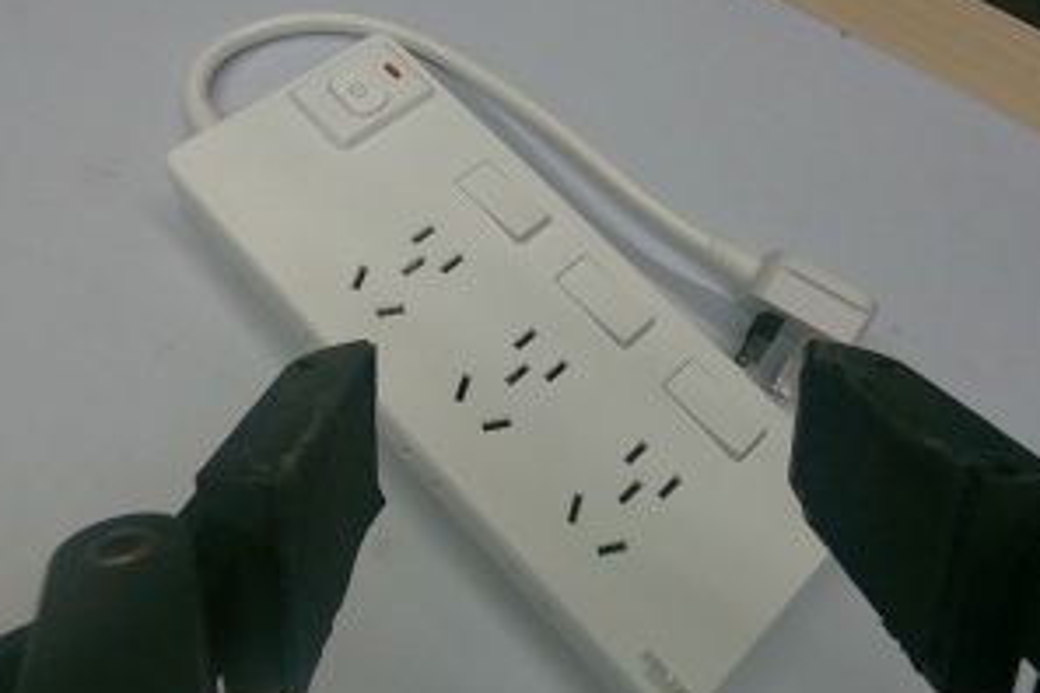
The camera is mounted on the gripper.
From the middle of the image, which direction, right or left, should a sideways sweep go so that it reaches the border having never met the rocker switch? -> right
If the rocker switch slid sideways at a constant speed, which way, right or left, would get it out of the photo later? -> right
